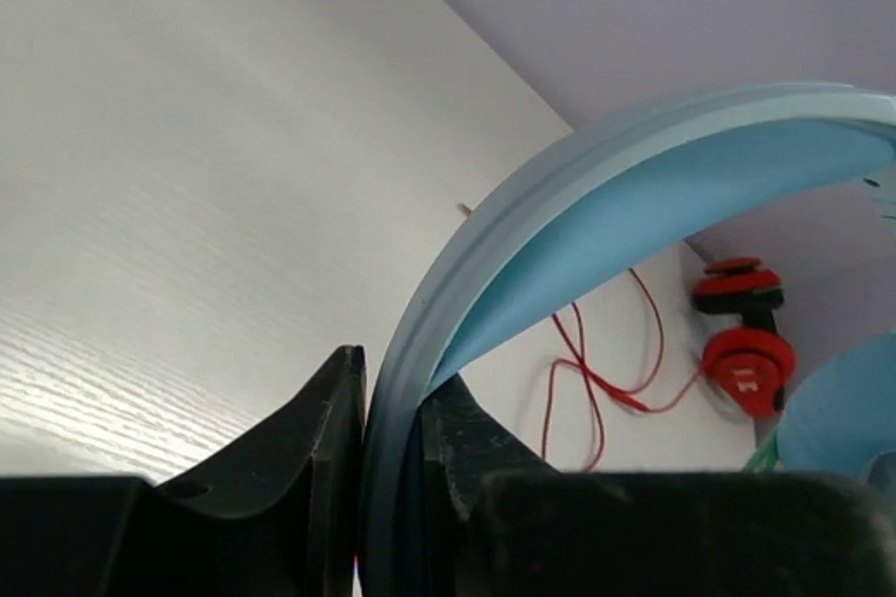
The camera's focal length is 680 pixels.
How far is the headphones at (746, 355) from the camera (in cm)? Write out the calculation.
Actual size ≈ 17.1 cm
Edges: (731, 260), (757, 419)
Size in pixels = √((757 − 731)² + (419 − 260)²) = 161 px
Depth = focal length × actual size ÷ size in pixels = 680 × 17.1 ÷ 161 = 72.2 cm
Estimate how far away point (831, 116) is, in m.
0.125
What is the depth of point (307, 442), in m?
0.091
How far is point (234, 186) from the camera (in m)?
0.361
